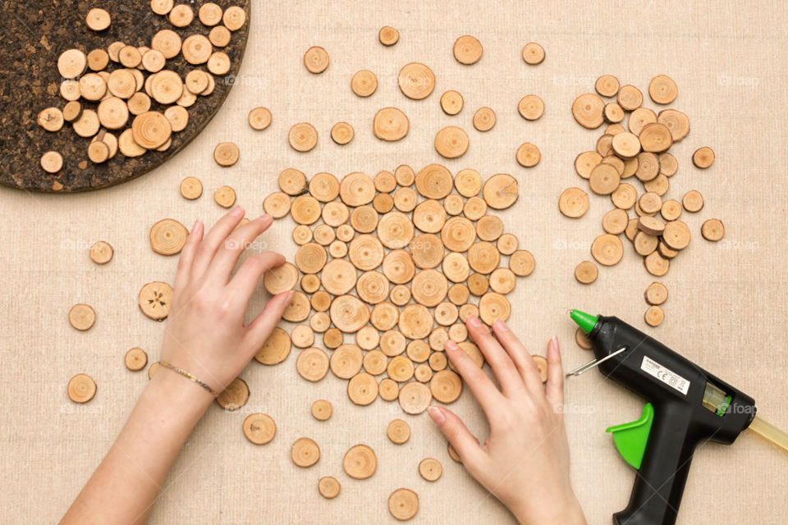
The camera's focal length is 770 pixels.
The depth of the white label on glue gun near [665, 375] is 74 cm.
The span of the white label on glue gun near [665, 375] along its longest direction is 5 cm.
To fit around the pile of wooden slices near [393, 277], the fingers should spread 27 cm.
